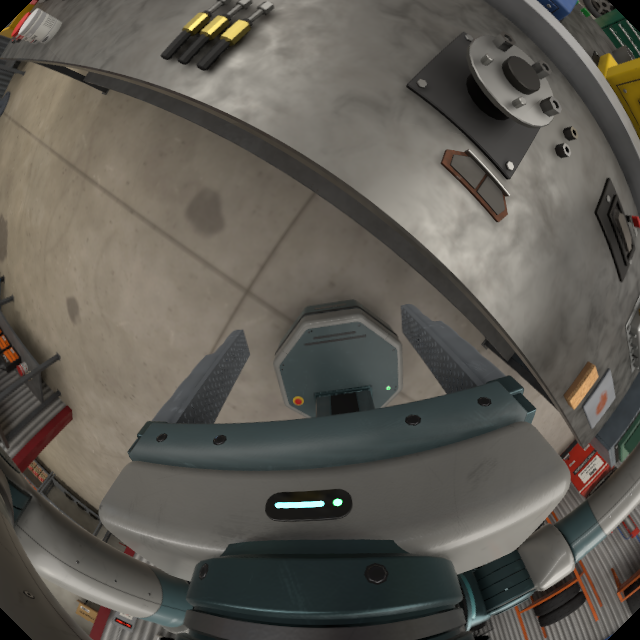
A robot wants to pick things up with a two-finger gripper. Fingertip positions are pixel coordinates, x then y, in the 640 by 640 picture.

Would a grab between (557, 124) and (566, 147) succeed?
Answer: No

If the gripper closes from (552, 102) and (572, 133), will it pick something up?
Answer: No

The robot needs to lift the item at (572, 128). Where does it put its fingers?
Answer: [[563, 123], [572, 145]]

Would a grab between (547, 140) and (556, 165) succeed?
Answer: No

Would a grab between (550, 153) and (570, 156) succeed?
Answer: Yes

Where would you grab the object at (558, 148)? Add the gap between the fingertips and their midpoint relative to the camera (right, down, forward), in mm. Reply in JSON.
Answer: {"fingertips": [[555, 139], [564, 163]], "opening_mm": 46, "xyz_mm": [419, -294, 240]}

